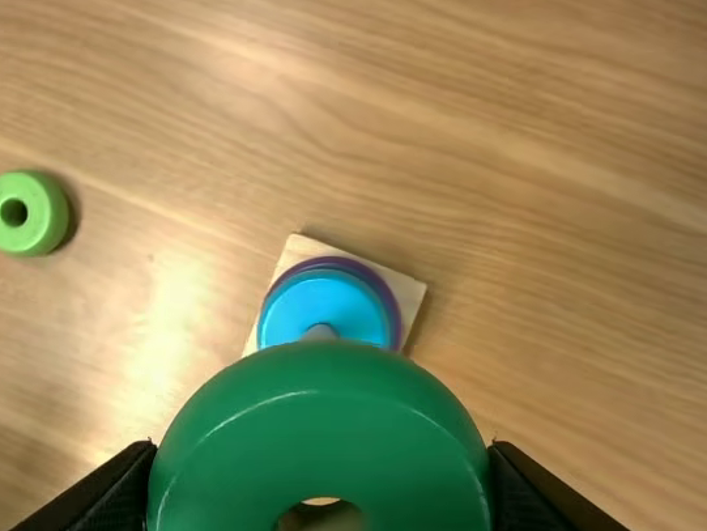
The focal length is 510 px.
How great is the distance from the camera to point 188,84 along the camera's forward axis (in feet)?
1.012

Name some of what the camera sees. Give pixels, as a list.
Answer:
- dark green ring (316,428)

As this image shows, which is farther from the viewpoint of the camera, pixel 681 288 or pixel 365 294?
pixel 681 288

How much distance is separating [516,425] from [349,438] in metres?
0.259

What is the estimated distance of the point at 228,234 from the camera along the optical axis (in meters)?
0.309

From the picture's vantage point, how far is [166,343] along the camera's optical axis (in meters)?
0.311

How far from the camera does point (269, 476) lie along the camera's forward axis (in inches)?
3.09

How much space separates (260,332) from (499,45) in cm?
21.6

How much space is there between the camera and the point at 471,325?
0.307m

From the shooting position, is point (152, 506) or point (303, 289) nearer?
point (152, 506)

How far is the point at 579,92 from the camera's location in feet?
0.998

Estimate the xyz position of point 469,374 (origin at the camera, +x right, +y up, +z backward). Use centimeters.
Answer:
(7.0, -6.6, -30.8)

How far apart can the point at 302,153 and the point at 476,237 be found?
0.115 meters

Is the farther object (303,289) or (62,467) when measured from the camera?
(62,467)

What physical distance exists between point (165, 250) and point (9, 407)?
148mm

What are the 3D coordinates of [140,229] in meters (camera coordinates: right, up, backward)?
(-0.133, 0.023, -0.310)

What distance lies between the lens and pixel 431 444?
0.081 m

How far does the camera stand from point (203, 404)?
8.2 centimetres
